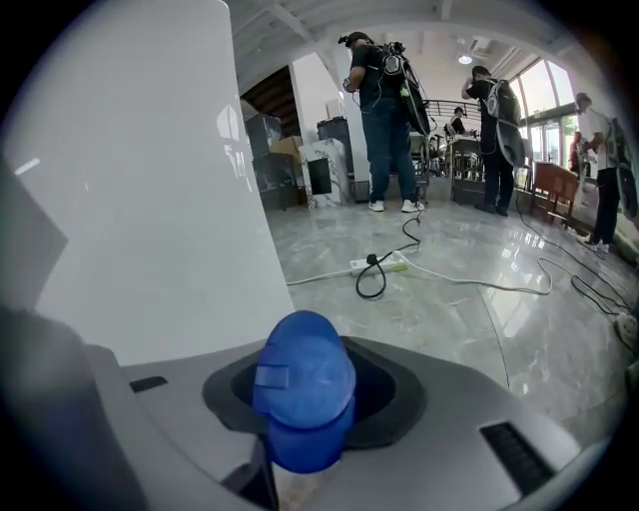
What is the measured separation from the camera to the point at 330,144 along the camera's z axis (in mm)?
1450

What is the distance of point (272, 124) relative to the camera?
7.772 ft

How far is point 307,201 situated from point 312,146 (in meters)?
1.04

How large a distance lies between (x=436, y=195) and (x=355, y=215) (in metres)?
1.46

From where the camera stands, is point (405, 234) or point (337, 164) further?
point (337, 164)

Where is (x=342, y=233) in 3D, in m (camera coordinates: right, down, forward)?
(0.166, -0.171, 0.877)

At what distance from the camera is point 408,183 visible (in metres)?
1.09

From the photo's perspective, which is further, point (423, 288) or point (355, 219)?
point (355, 219)

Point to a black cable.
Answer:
(372, 260)

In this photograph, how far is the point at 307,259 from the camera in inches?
25.40

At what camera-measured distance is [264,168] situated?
2128 mm

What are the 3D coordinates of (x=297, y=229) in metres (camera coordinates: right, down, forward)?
(-0.137, -0.254, 1.143)

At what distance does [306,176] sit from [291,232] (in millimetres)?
1108

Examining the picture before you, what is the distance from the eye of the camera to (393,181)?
1778mm

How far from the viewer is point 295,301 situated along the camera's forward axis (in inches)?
16.56

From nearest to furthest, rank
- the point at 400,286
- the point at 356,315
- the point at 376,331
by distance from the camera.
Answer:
the point at 376,331, the point at 356,315, the point at 400,286

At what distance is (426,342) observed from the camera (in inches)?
9.33

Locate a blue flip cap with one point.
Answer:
(303, 388)

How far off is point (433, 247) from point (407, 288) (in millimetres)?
347
